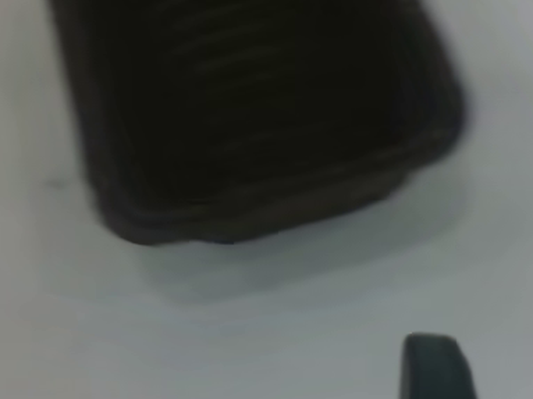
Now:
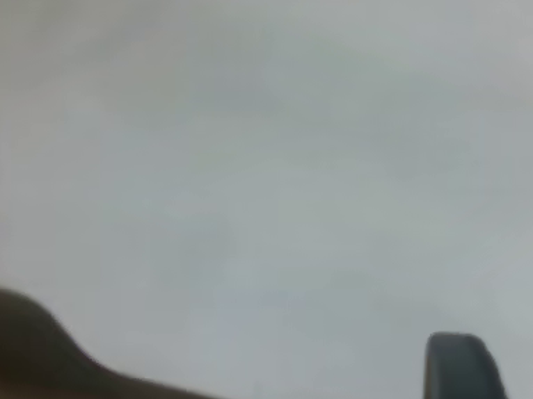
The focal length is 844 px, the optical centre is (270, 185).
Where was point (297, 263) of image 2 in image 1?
out of view
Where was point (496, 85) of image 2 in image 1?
[485, 324]
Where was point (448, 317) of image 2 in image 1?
out of view
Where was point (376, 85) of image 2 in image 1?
[372, 344]
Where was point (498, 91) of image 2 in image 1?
[489, 329]
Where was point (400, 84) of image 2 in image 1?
[394, 339]
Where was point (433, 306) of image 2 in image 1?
out of view
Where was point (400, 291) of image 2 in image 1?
out of view
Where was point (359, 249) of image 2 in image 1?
out of view
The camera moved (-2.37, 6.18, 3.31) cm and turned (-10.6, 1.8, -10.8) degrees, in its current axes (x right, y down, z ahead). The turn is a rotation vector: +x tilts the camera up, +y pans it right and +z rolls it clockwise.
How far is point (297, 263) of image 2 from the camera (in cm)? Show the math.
In image 1: out of view, so can't triangulate
Estimated depth ≈ 41.6 cm
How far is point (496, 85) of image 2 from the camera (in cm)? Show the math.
In image 1: (485, 324)
Lens distortion: small
With the camera's turn undone = (485, 324) rotated by (10.6, -1.8, 10.8) degrees = (439, 201)
Disparity in y = 201 − 85 = 116 px
Pixels from centre = 201 − 185 = 16 px
Depth = (focal length × move down − pixels from centre × move ahead) / disparity = (844 × 6.18 − 16 × 3.31) / 116 = (5215.92 − 52.96) / 116 = 5162.96 / 116 = 44.5 cm
